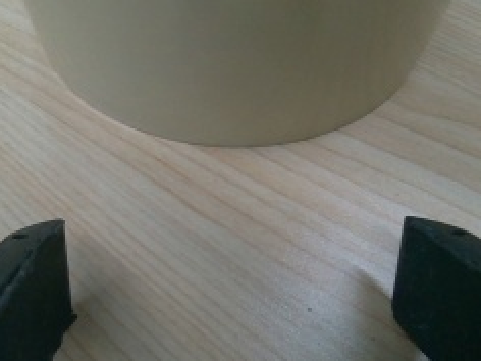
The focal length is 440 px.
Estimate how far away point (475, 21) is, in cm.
15.4
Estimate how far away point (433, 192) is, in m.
0.119
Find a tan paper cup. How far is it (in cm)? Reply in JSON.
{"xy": [227, 56], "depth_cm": 10.0}
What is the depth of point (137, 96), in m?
0.118
